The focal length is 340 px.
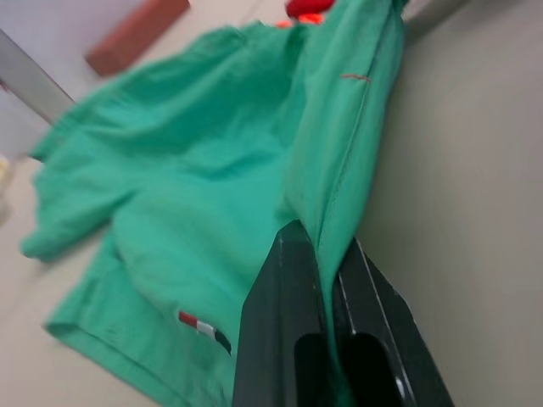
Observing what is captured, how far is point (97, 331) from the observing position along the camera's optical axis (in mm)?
184

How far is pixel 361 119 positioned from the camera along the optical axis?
87 mm

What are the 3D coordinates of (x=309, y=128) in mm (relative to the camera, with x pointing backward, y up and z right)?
(-90, 20, 11)

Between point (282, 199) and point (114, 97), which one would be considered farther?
point (114, 97)

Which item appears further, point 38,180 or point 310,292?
point 38,180

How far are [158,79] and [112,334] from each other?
190 mm

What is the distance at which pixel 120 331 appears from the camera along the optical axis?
17.5 centimetres

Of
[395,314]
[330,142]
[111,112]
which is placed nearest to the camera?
[395,314]

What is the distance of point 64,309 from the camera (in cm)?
19.9

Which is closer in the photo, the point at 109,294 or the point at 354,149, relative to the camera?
the point at 354,149

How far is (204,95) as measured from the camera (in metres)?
0.238

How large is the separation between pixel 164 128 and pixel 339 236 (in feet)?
0.740

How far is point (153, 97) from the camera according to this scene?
0.278m

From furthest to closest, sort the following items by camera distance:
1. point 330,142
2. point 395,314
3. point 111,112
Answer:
1. point 111,112
2. point 330,142
3. point 395,314

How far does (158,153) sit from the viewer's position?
0.282 metres

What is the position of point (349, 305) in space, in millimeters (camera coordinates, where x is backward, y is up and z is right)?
(-61, -19, 15)

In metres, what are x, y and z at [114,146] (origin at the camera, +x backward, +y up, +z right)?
(-0.291, 0.048, -0.134)

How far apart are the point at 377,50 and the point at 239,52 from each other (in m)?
0.140

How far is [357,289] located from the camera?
6.3 centimetres

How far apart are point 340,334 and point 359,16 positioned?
10.6 centimetres

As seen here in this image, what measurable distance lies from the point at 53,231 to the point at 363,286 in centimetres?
29.8

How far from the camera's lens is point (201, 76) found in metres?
0.246

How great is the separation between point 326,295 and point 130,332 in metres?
0.143
